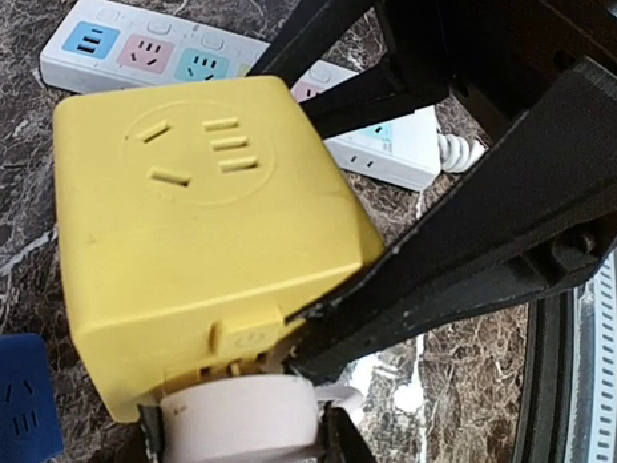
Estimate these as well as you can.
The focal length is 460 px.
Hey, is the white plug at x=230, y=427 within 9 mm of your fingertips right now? No.
